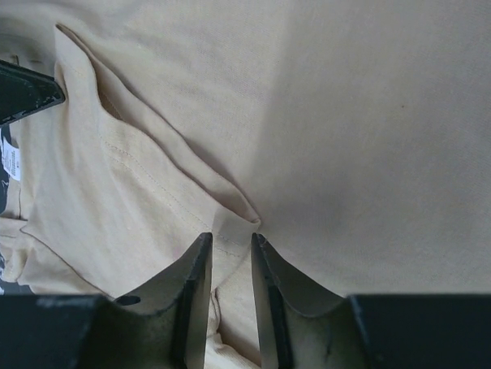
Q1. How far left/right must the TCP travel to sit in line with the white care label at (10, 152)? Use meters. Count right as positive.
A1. -0.19

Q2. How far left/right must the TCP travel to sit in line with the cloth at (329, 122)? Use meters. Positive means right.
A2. 0.04

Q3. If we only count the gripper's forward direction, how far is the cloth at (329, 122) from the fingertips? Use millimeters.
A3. 22

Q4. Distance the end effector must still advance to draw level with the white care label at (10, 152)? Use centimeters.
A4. 12

